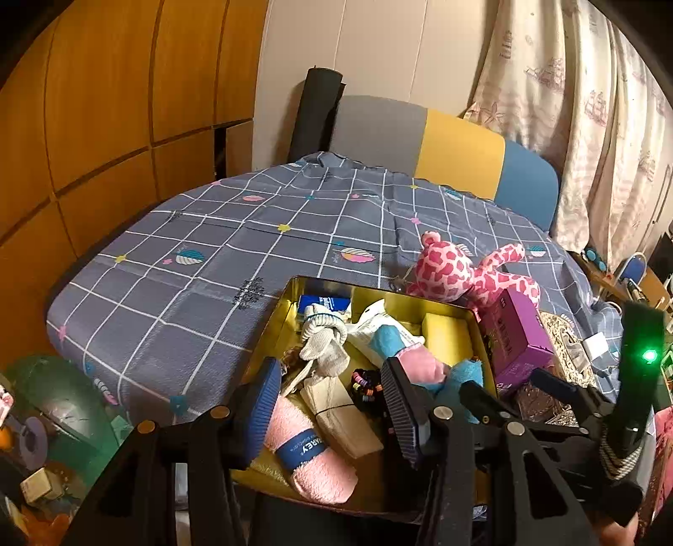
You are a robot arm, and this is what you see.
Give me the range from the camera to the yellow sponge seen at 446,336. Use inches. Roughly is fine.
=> 13 inches
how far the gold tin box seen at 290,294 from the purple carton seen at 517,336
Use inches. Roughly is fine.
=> 12 inches
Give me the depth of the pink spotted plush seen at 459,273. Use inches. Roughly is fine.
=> 14 inches
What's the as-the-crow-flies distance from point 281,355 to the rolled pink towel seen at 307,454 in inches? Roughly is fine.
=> 6 inches
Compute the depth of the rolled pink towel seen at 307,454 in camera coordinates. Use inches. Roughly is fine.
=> 8 inches
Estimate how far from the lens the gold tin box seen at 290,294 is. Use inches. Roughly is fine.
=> 14 inches
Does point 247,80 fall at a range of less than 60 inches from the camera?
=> yes
